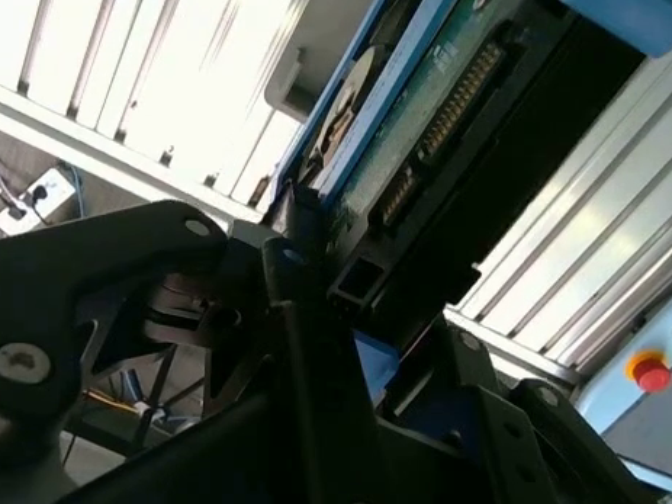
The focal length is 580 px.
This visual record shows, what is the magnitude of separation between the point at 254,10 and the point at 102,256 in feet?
1.22

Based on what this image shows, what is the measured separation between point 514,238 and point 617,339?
16.0 centimetres

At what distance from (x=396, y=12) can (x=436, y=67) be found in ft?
0.21

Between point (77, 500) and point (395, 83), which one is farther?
point (395, 83)

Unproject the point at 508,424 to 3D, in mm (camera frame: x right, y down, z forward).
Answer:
(29, 29, 96)

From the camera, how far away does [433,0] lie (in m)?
0.13

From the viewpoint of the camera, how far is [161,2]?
0.41 metres

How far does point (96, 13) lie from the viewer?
41.9 cm

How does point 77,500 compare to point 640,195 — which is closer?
point 77,500

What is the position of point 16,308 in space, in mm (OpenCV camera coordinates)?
(-41, 7, 72)

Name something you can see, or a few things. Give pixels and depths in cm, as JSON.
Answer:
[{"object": "disk", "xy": [459, 82], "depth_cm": 10.2}]

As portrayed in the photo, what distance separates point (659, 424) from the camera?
1.891 feet

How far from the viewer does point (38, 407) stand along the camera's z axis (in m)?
0.06

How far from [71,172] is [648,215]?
1251 mm

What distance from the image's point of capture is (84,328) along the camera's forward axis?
3.43 inches

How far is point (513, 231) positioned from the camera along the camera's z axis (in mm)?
508

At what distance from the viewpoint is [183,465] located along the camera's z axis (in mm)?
67

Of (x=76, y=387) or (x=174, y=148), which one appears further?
(x=174, y=148)
